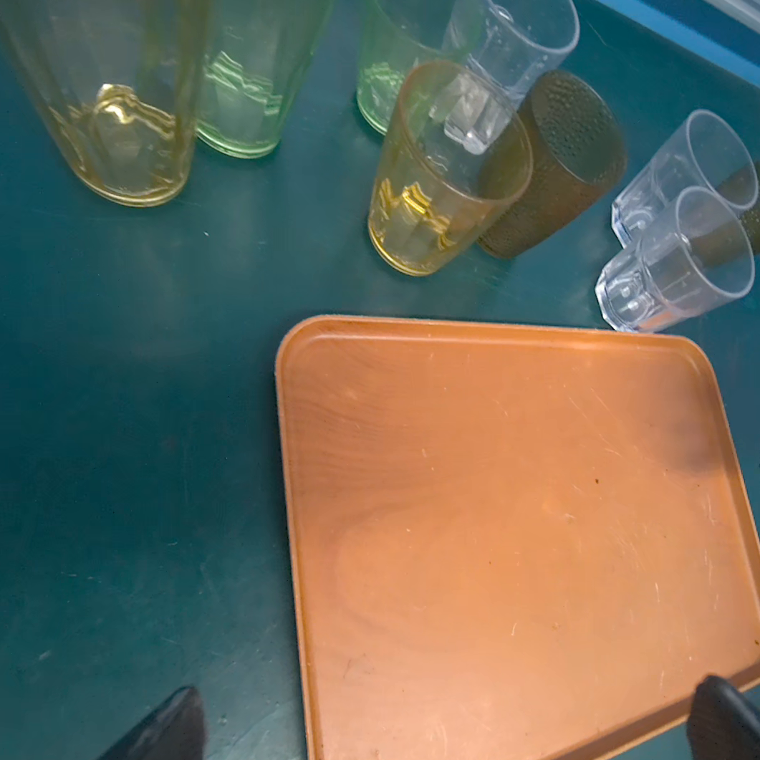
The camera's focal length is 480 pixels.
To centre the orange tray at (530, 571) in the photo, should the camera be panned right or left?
Right.

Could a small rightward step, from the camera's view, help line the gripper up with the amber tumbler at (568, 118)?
Yes.

